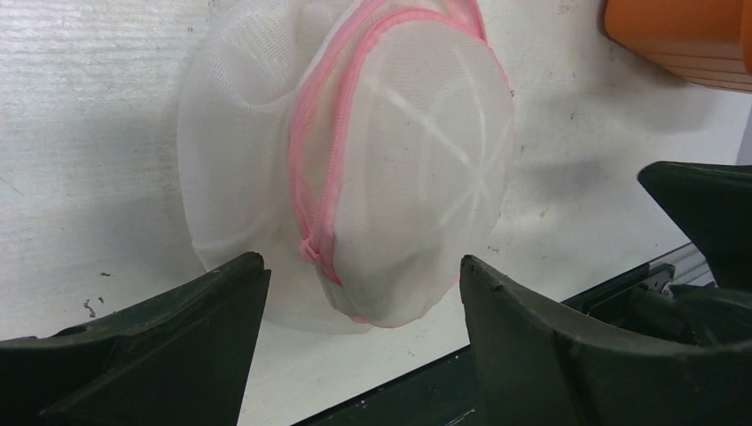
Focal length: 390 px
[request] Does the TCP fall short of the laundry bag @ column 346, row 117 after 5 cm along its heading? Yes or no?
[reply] No.
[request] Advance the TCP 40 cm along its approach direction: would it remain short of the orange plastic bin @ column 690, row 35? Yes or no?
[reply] No.
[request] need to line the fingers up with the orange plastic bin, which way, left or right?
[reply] Right.
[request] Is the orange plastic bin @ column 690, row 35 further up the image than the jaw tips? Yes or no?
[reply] Yes.
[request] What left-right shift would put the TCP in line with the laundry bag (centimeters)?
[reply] 0.4 cm to the left.
